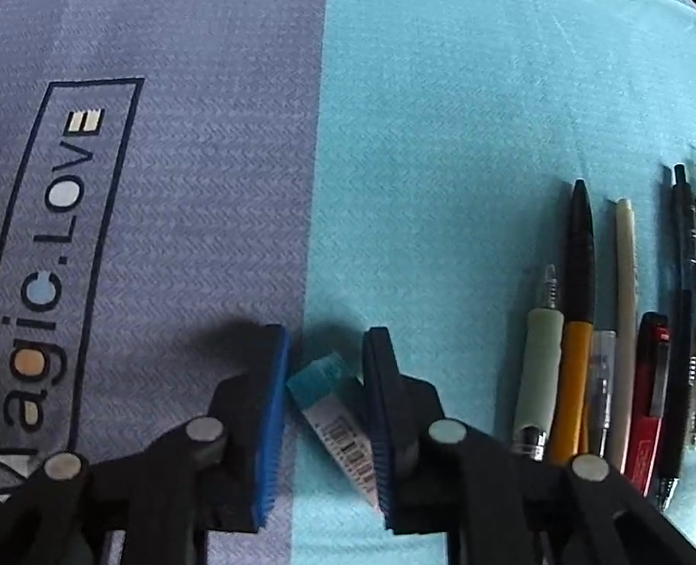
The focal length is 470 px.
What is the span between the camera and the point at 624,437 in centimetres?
13.1

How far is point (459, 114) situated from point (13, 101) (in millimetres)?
168

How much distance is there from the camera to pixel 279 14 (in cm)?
15.9

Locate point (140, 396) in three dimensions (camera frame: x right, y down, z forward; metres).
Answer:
(-0.058, 0.034, 0.121)

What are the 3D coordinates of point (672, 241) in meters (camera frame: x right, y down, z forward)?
(0.136, -0.012, 0.161)

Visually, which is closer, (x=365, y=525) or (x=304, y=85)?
(x=365, y=525)

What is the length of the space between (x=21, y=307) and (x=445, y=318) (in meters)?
0.131

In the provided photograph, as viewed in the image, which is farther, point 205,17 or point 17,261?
point 205,17

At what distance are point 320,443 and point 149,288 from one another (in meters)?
0.066

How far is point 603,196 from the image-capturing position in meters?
0.161

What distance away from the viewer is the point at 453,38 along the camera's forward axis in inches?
6.60

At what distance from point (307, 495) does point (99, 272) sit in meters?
0.088

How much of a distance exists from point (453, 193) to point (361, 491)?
97mm

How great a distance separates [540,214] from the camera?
0.154 metres

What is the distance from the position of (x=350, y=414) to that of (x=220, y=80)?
0.117m

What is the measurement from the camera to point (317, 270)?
0.452 feet

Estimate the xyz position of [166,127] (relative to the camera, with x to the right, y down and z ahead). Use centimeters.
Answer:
(-6.0, -5.0, 14.0)

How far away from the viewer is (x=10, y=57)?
0.136 m

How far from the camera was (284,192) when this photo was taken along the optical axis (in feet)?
0.466

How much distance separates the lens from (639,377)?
0.137 m
